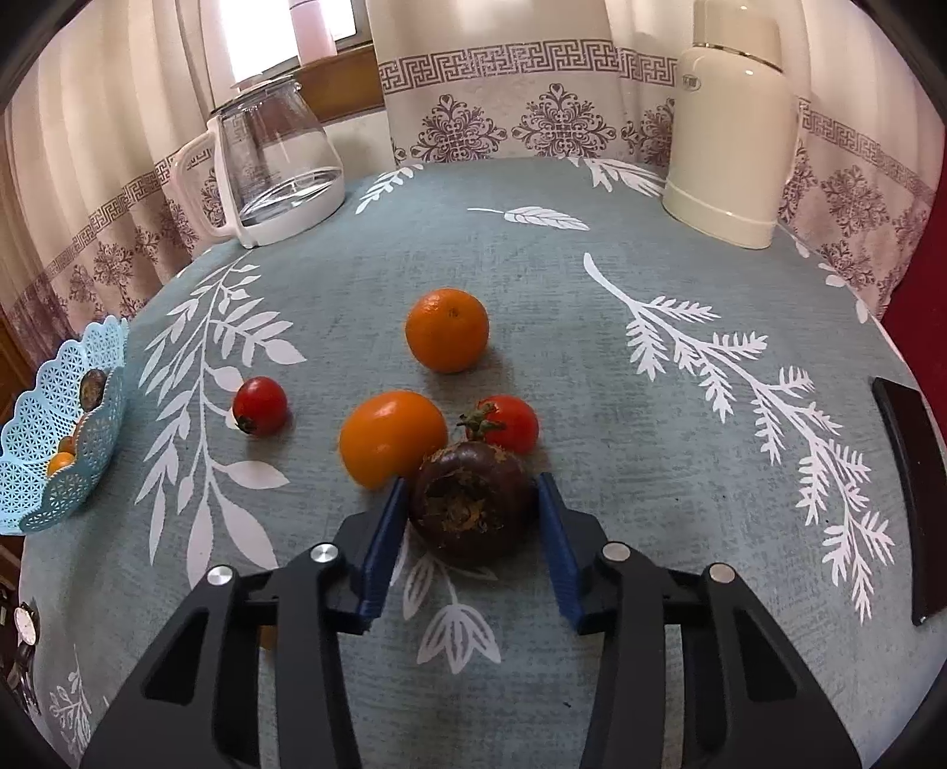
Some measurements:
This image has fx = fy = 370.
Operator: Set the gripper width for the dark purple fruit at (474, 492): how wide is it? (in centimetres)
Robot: Approximately 4.0 cm.
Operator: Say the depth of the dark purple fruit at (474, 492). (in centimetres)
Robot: It's about 10.8 cm away.
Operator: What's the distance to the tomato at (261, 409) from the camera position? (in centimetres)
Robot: That's 15.5 cm.
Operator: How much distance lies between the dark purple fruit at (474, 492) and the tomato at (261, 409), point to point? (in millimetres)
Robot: It's about 114 mm.
